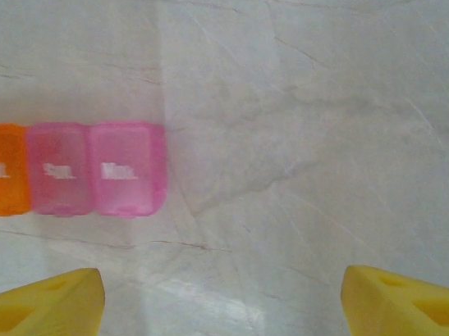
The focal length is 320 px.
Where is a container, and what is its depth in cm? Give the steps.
Location: (80, 169)
Edge pixels: (61, 123), (61, 215)
Apparent size = 215 - 123 = 92 px
Physical size ~ 4.1 cm
Distance from the camera = focal length * physical size / apparent size = 320 * 4.1 / 92 = 14.3 cm
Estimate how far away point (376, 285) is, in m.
0.076
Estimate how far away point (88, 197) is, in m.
0.136
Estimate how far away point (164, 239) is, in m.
0.159
